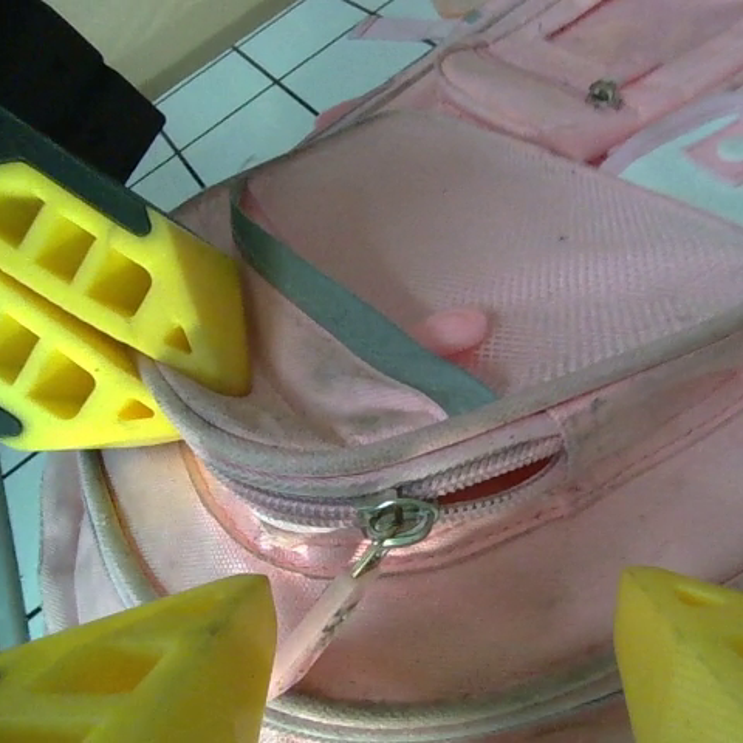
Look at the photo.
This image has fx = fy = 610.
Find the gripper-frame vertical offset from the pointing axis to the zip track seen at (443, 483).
1.0 centimeters up
